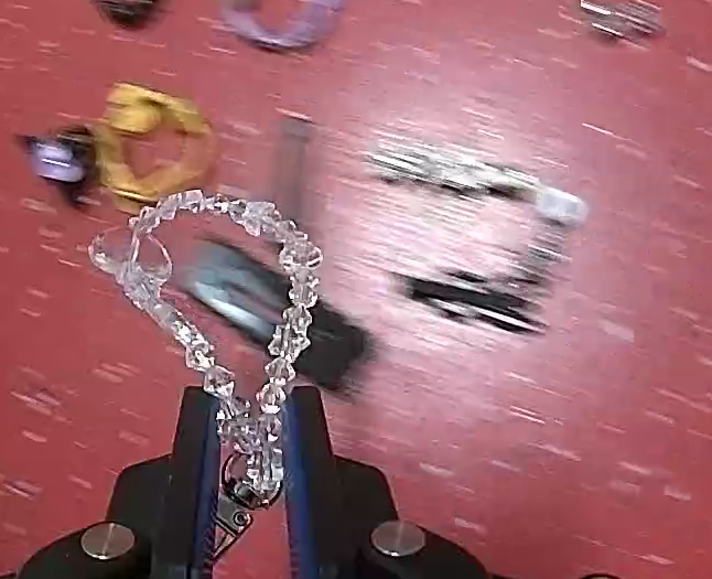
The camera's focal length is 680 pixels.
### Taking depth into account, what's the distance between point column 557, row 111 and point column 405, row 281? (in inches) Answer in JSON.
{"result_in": 3.7}

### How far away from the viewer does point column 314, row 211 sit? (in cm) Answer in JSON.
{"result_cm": 27.0}

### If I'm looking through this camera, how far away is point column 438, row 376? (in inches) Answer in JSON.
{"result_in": 9.9}

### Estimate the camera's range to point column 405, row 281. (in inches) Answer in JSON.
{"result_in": 10.2}

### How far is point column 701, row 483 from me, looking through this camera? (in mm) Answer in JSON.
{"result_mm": 229}

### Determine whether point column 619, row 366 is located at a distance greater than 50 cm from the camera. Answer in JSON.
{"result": false}

